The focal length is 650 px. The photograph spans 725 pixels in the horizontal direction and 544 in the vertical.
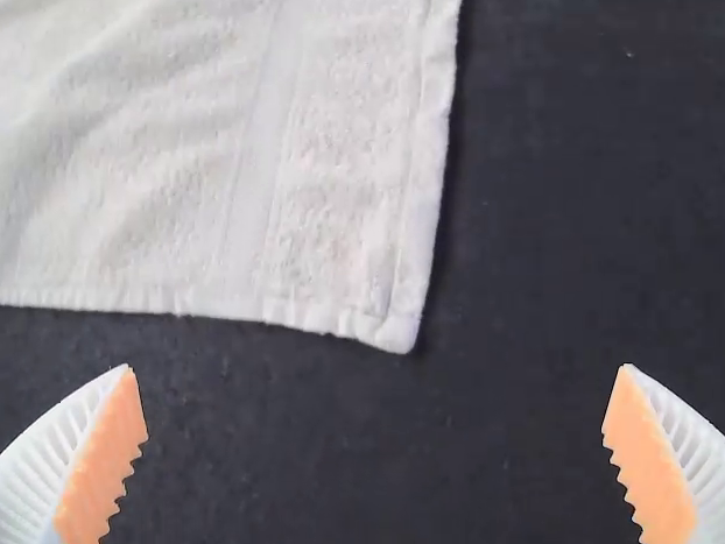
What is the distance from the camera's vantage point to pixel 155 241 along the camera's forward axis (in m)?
0.263

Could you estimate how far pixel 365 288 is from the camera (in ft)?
0.778

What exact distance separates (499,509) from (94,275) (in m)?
0.196

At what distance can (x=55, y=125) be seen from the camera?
0.300 m

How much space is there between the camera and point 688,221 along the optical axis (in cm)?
21.9

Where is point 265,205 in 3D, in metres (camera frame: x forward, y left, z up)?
(0.257, 0.039, 0.027)

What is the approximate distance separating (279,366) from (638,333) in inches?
5.24

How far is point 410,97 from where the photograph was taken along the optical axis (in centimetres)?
25.8

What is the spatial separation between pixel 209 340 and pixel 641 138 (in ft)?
0.628

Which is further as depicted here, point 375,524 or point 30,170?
point 30,170

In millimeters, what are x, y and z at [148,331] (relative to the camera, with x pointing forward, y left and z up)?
(252, 88, -24)

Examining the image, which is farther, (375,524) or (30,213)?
(30,213)

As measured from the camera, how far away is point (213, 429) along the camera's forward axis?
0.768ft

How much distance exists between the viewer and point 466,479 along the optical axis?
21.0cm

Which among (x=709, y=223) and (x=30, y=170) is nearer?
(x=709, y=223)

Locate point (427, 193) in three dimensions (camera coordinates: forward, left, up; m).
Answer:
(0.244, -0.025, 0.030)

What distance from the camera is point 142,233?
0.266 m

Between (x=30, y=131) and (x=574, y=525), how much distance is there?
0.327 meters

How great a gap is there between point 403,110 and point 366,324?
0.295ft

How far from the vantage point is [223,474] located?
0.747ft

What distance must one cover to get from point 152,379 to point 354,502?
9.6 centimetres
